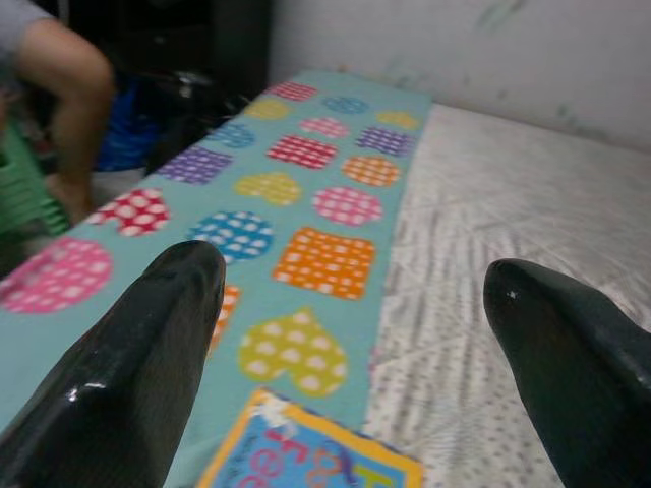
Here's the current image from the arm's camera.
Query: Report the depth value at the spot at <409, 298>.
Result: 60.5 centimeters
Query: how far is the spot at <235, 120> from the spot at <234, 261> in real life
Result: 51.6 centimeters
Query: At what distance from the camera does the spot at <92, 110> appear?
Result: 93.0 centimeters
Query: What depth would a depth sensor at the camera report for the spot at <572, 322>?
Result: 7.1 centimeters
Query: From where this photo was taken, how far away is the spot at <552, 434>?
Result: 7.5 centimeters
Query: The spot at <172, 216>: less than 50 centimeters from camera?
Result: nope
